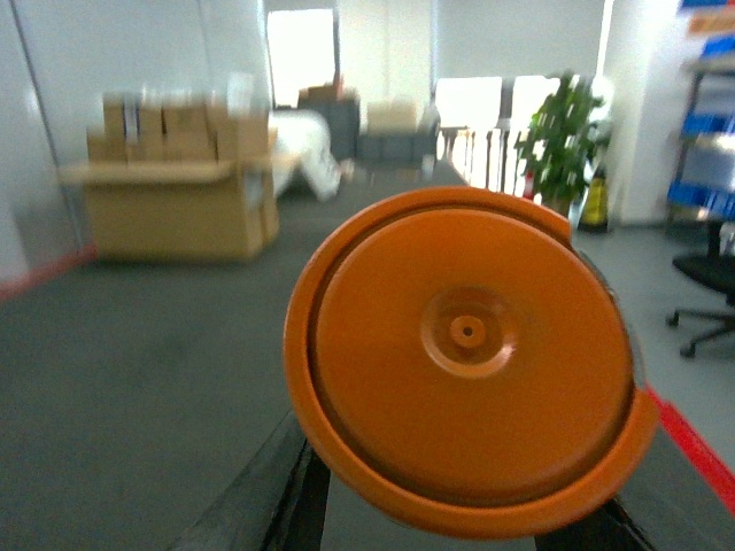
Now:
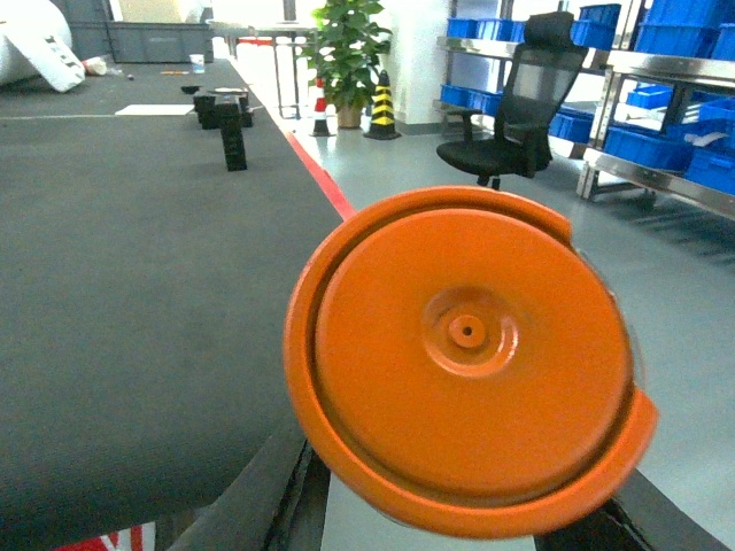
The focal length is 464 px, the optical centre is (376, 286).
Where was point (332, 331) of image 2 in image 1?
moved
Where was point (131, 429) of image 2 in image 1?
out of view
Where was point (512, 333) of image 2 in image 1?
moved
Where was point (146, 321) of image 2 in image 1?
hidden
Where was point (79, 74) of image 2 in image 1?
[337, 181]
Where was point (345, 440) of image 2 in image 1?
moved
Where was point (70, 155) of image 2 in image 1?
hidden
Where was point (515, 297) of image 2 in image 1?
moved
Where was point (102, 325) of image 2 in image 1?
hidden
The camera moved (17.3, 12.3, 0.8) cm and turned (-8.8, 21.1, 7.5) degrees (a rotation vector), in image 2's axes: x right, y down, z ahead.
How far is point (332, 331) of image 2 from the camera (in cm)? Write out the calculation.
In image 1: it moved, so can't triangulate
Depth ≈ 6.5 cm
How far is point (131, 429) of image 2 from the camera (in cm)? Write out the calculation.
In image 1: out of view, so can't triangulate
Depth ≈ 36.9 cm
